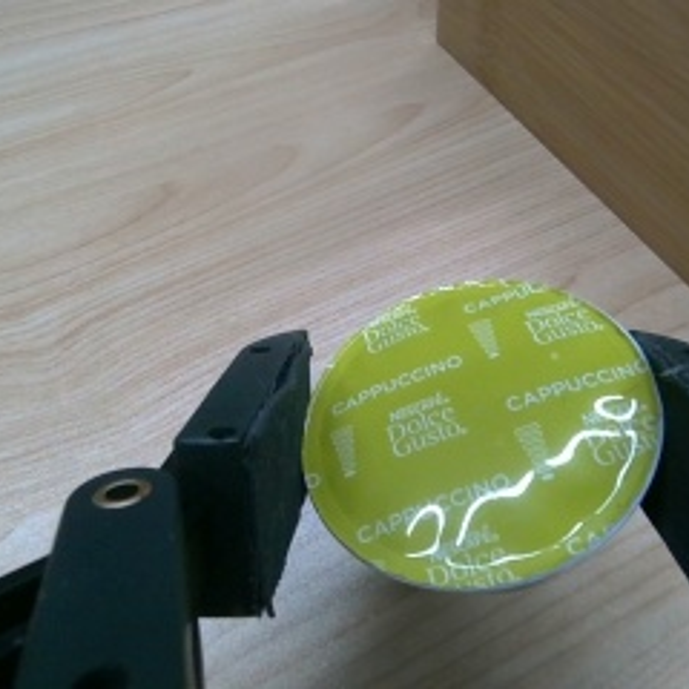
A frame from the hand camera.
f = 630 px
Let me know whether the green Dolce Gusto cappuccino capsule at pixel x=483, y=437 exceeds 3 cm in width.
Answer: Yes
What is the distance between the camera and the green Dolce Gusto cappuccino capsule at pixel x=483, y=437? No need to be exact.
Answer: The depth is 3 in.
